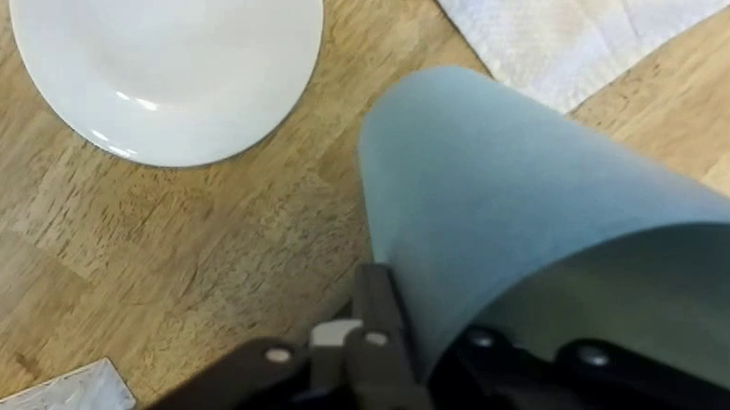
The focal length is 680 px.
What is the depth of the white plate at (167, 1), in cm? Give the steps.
Real size ~ 17.8 cm
Edge pixels: (13, 27), (321, 27)
Apparent size = 321 - 13 = 308 px
Distance = focal length * real size / apparent size = 680 * 17.8 / 308 = 39.3 cm
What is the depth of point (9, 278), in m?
0.47
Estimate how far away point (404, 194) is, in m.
0.17
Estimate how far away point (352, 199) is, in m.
0.44
